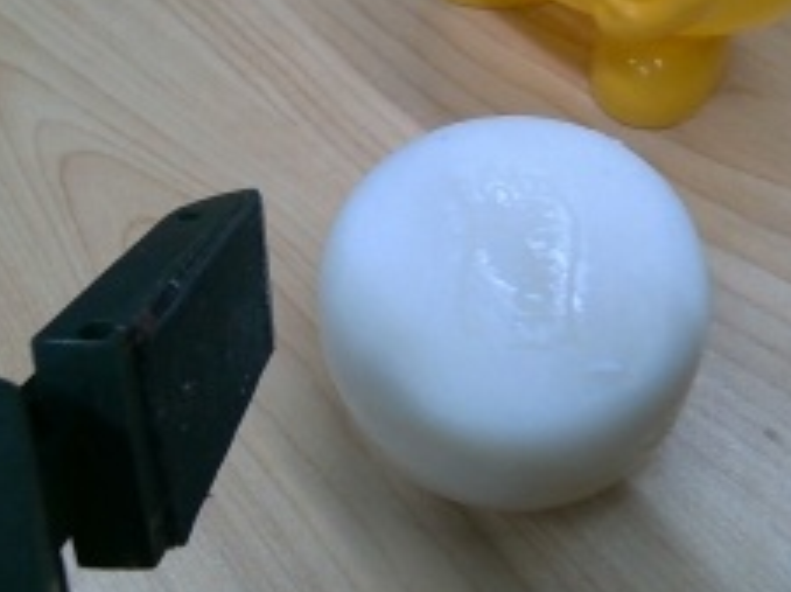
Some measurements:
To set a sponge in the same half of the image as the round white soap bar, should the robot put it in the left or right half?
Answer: Right
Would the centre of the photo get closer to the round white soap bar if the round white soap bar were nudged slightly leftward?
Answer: Yes
